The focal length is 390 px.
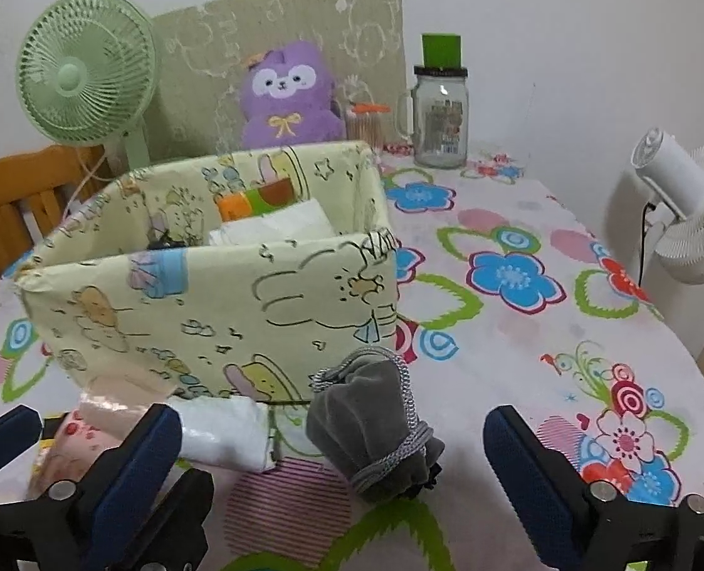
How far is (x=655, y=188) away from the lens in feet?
1.634

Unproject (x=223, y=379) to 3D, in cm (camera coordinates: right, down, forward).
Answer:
(-6.5, 4.7, 18.3)

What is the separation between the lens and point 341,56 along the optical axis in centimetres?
54.6

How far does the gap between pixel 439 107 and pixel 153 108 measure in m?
0.488

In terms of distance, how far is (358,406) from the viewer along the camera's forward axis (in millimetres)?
142

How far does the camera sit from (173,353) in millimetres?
172

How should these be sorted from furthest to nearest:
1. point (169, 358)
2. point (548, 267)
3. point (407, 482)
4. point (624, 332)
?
point (548, 267) > point (624, 332) > point (169, 358) > point (407, 482)

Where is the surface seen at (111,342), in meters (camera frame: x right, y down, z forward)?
(-0.122, 0.028, 0.168)

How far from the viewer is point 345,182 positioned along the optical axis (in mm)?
280

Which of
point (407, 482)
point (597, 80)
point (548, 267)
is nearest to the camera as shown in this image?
point (407, 482)

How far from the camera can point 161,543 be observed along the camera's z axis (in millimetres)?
72

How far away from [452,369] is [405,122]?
51.1 cm

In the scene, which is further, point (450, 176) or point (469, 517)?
point (450, 176)

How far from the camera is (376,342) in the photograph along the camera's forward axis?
173 millimetres

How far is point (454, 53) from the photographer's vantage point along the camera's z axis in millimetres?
424

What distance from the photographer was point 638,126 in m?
0.576

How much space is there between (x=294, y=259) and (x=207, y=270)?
0.116 feet

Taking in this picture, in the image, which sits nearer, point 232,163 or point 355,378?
point 355,378

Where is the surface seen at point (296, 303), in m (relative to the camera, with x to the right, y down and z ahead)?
(-0.022, 0.007, 0.157)

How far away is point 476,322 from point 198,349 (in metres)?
0.176

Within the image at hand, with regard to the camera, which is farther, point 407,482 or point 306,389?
point 306,389

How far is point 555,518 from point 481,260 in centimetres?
26.8

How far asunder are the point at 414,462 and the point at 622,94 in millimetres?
782
